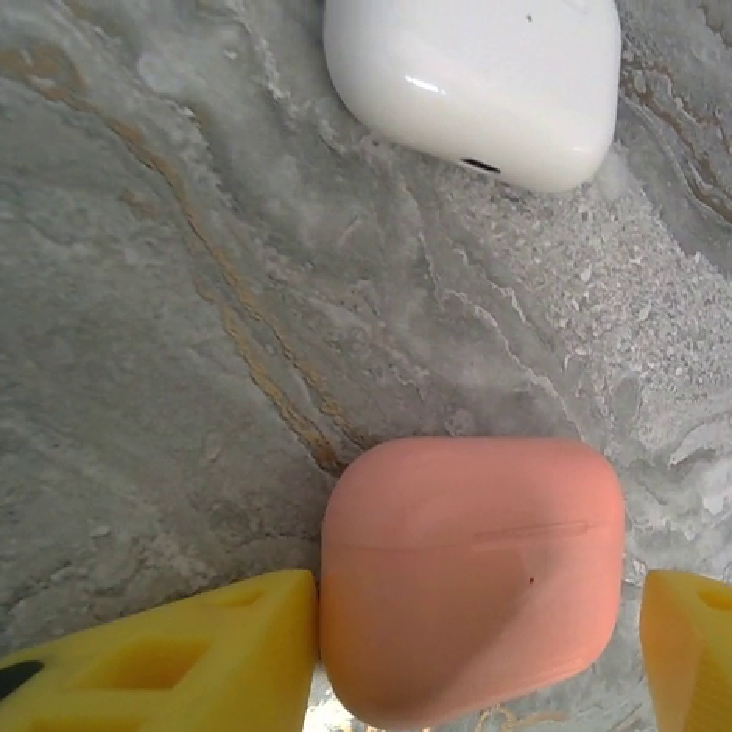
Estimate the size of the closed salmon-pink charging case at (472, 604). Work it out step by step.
True size ≈ 4.2 cm
Edges: (472, 438), (472, 710)
Apparent size = 710 - 438 = 272 px
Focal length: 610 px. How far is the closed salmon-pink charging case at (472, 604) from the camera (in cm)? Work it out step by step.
Depth = focal length * true size / apparent size = 610 * 4.2 / 272 = 9.4 cm
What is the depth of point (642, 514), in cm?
15.2
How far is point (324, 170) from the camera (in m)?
0.101
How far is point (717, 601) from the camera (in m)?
0.077
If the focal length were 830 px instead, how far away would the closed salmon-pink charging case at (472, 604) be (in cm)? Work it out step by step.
Depth = focal length * true size / apparent size = 830 * 4.2 / 272 = 12.8 cm
